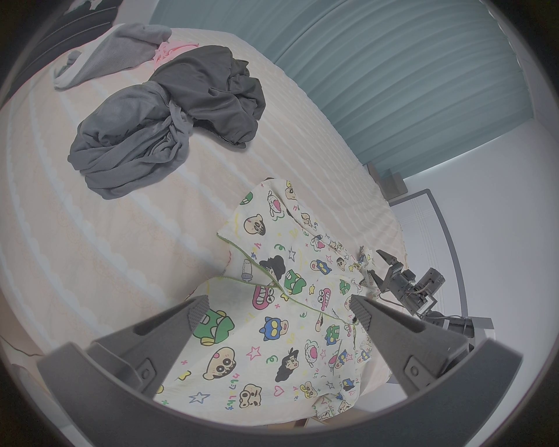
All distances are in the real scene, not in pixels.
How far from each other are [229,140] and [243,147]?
0.147 ft

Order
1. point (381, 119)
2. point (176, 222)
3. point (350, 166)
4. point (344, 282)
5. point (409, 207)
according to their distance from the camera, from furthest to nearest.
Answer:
1. point (409, 207)
2. point (381, 119)
3. point (350, 166)
4. point (344, 282)
5. point (176, 222)

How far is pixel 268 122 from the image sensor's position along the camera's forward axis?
399 mm

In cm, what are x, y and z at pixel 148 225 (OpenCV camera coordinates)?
(-16.4, 0.2, 15.5)

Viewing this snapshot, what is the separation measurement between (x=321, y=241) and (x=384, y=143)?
58.87 inches

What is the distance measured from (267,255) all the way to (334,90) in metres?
1.464

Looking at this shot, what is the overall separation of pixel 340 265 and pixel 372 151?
4.856ft

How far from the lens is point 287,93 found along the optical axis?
61.3 centimetres

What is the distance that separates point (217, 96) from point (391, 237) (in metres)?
0.946

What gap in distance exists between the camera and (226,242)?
0.217 meters

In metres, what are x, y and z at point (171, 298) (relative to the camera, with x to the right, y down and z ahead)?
(-0.129, 0.090, 0.148)

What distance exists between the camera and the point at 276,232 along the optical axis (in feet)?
0.896

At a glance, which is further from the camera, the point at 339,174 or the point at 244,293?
the point at 339,174

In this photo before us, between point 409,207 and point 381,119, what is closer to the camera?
point 381,119

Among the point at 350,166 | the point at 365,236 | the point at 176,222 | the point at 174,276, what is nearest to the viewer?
the point at 174,276

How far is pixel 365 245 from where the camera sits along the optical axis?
56.1 centimetres

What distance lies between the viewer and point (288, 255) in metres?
0.269

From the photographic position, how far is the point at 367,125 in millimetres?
1111

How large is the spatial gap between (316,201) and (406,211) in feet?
4.210

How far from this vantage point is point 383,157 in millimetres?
1302

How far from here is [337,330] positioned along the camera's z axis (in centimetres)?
30.3

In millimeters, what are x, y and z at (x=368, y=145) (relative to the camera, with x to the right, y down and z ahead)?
(895, -781, 1266)

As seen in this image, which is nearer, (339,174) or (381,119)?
(339,174)
